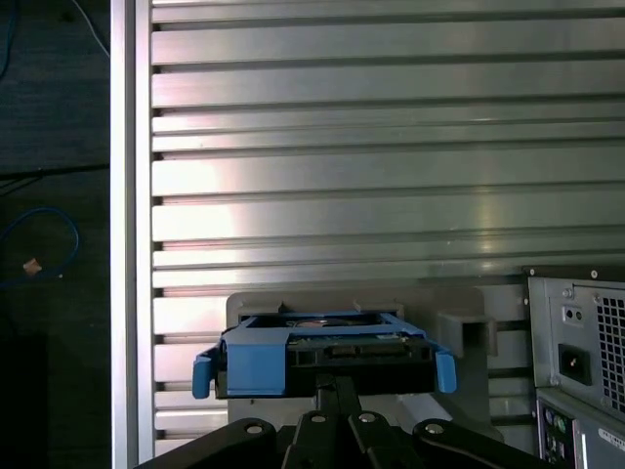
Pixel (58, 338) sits 1153 mm from the camera.
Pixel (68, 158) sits 1198 mm from the camera.
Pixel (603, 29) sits 347 mm from the camera.
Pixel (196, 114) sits 343 mm from the camera.
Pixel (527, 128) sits 343 mm from the camera.
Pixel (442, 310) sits 326 mm from the camera.
